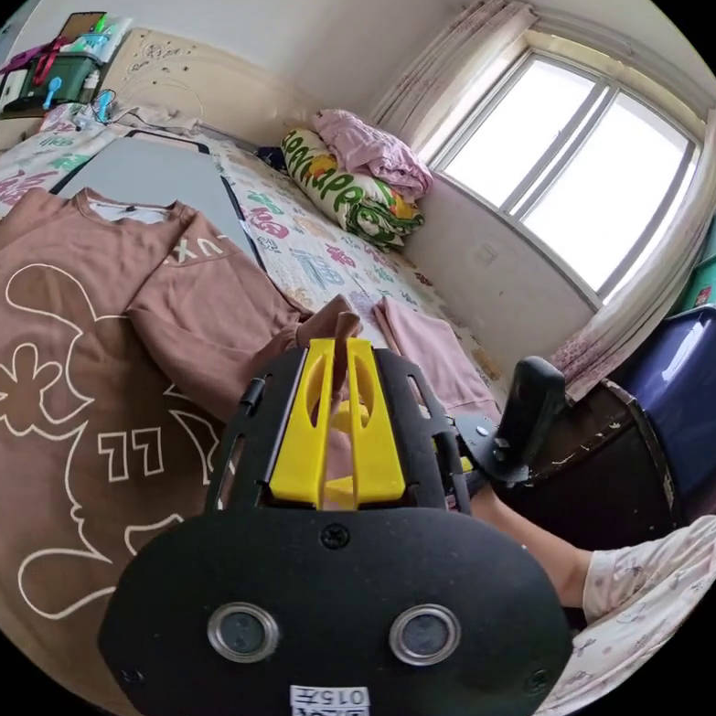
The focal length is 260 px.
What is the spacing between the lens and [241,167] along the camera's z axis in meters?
1.174

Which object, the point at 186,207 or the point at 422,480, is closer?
the point at 422,480

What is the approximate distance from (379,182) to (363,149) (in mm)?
231

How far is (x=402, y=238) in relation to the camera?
183.1 centimetres

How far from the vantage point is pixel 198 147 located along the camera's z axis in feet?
3.308

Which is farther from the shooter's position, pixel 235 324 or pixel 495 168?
pixel 495 168

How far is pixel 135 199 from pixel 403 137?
2088mm

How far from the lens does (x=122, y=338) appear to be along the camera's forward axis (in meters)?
0.260

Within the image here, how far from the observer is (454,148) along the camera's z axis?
1.687 meters

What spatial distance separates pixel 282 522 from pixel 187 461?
10.76 inches

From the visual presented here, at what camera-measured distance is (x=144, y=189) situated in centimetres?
47.1

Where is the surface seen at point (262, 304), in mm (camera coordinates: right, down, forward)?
(-188, -104, 478)

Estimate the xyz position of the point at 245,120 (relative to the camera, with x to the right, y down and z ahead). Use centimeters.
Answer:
(-95.9, -206.8, 148.4)

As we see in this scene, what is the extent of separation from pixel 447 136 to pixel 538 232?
3.720 feet

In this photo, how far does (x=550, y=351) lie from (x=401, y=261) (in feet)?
3.746

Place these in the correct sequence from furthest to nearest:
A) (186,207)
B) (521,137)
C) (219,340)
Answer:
(521,137) → (186,207) → (219,340)

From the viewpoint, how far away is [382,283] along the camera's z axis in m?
1.150

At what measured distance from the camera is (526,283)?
132.2 centimetres

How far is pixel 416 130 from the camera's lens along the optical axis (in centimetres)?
151.9

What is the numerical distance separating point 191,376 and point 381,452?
0.292 metres

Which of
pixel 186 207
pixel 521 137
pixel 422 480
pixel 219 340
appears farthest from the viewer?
pixel 521 137

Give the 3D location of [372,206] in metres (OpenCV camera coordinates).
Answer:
(0.101, -0.909, 1.378)

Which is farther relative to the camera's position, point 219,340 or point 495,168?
point 495,168
